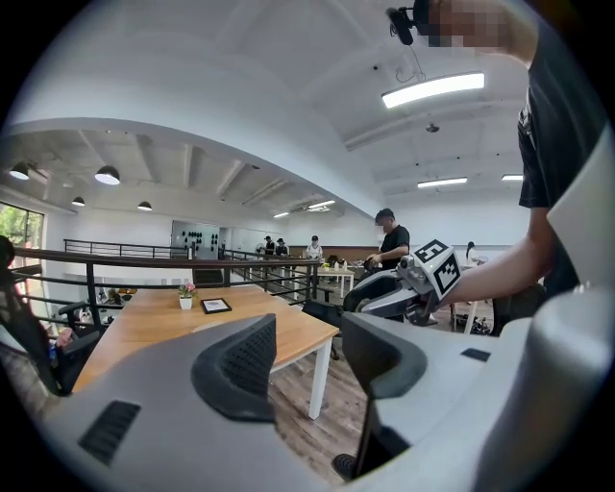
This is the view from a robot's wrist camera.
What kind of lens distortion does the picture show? Fisheye, with dark rounded corners
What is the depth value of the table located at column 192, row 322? Roughly 1.7 ft.
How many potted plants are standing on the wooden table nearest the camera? One
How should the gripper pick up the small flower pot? Gently by the pot, keeping it upright
